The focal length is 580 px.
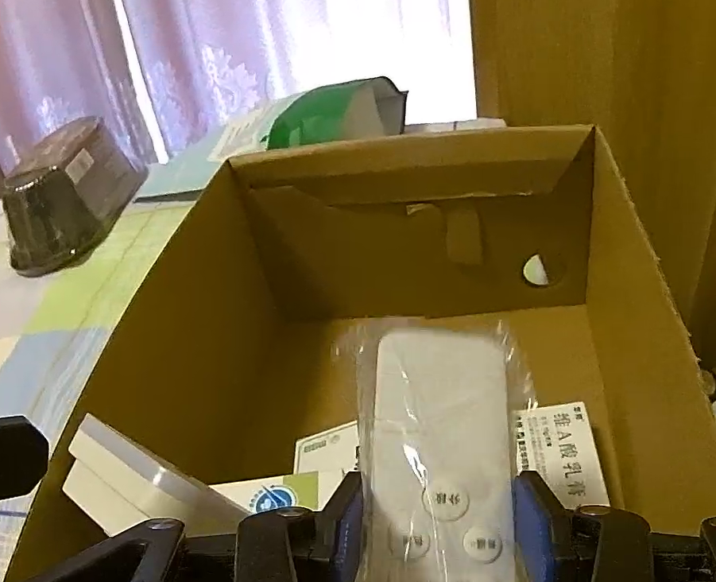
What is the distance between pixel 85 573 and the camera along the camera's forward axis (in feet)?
0.237

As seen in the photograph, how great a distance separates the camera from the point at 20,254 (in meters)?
0.536

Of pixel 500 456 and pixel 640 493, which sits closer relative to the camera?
pixel 500 456

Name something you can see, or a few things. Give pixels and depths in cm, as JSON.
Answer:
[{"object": "box", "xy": [415, 174], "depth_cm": 31.7}, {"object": "white remote", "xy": [443, 428], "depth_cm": 14.8}, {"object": "night light", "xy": [145, 480], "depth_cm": 15.6}]

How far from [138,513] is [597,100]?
59.2 cm

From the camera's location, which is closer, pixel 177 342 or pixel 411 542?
pixel 411 542

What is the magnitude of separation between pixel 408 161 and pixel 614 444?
0.184m

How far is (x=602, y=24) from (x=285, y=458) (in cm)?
50.4

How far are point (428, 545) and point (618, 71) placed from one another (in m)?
0.574

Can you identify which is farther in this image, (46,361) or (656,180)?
(656,180)

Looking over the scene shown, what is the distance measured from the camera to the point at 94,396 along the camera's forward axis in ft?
0.679

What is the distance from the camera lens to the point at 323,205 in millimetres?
339

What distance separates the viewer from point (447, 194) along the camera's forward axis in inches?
12.64

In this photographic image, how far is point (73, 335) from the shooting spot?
45.3 cm

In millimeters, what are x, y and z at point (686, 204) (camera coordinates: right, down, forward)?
(396, -114, 645)

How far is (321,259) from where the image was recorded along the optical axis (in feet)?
1.203

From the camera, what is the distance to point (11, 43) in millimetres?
1345

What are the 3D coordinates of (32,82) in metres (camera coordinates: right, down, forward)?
(-0.931, -0.595, 1.424)
